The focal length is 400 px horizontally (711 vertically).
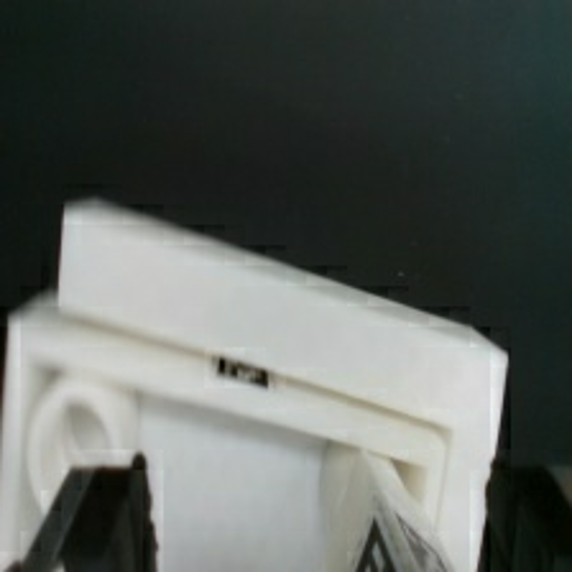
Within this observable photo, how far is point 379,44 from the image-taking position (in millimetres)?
176

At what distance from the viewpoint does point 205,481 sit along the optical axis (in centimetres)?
17.9

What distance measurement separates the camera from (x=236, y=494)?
181 mm

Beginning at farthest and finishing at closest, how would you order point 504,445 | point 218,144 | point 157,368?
1. point 504,445
2. point 218,144
3. point 157,368

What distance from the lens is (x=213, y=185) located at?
0.172 meters

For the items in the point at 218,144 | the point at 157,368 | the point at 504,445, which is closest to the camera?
the point at 157,368

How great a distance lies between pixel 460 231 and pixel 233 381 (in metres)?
0.111

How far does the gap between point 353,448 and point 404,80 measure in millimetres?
93

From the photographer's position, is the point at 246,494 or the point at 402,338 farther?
the point at 246,494

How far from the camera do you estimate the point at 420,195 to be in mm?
183

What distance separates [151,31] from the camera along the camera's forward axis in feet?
0.541

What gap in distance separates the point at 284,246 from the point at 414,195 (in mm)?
61

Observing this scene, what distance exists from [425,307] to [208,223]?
0.101 meters

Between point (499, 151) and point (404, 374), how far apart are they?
7.9 centimetres

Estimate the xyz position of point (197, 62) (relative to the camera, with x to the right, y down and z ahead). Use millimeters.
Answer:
(-38, -51, 168)

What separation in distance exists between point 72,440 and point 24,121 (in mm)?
74

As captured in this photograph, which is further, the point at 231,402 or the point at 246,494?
the point at 246,494

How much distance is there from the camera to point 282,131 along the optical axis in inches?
6.84

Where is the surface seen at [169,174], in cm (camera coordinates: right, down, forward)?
(-5.1, -2.5, 17.0)

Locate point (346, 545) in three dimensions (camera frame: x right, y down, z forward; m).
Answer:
(0.021, 0.055, 0.149)

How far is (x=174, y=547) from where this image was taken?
179 mm

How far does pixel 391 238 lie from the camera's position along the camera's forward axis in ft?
0.600
